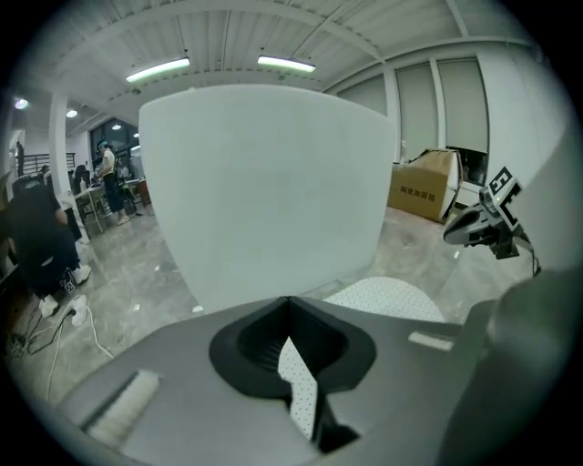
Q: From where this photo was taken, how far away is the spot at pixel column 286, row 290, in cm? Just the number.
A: 43.1
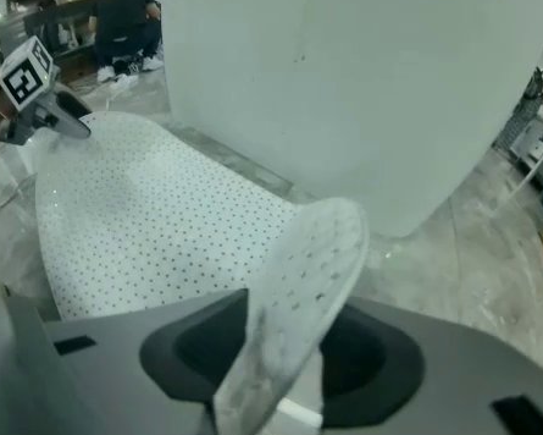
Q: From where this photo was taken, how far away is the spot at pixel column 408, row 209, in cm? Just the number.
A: 24.4
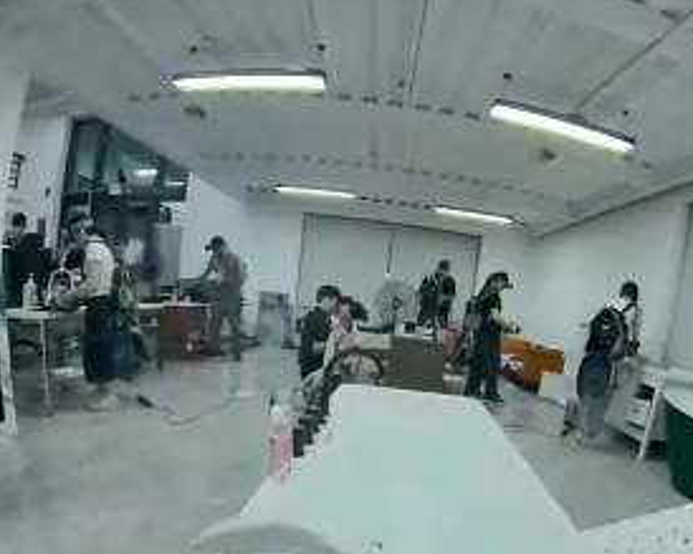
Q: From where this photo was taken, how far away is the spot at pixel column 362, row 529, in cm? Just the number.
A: 65.9
